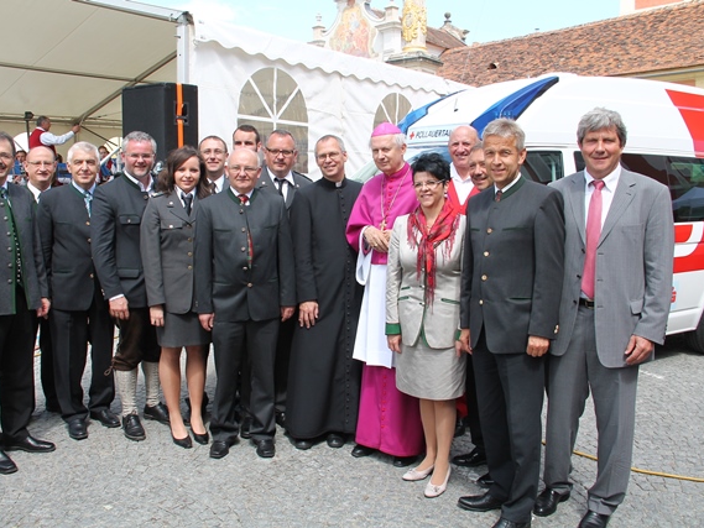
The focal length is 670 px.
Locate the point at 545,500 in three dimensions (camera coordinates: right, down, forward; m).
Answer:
(1.00, 1.23, 3.53)

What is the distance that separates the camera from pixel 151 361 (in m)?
4.74

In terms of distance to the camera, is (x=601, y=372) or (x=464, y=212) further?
(x=464, y=212)

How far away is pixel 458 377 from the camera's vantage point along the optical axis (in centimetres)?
363

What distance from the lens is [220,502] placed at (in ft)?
11.9

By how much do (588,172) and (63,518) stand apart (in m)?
3.19

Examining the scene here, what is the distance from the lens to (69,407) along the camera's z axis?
4.61 metres

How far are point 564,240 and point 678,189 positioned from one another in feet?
11.9

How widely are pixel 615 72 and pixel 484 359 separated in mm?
26541

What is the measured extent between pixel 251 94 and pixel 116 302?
5.85 metres

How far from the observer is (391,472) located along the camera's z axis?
13.3 ft

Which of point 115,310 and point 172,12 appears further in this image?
point 172,12

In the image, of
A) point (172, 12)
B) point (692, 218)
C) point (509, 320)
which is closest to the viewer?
point (509, 320)

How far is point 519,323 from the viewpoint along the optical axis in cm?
323

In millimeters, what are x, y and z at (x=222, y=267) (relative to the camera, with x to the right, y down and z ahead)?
(-804, 23, 4160)

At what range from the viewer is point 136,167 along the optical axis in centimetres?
448

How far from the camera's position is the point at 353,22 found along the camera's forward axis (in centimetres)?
4094

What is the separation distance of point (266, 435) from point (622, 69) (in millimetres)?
26378

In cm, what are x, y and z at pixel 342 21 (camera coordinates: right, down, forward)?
(-62, -1501, 4175)

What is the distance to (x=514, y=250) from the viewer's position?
3214 mm

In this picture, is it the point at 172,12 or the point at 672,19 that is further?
the point at 672,19

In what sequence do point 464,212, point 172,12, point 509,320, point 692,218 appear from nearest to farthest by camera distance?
point 509,320 → point 464,212 → point 692,218 → point 172,12

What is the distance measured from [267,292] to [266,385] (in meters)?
0.61
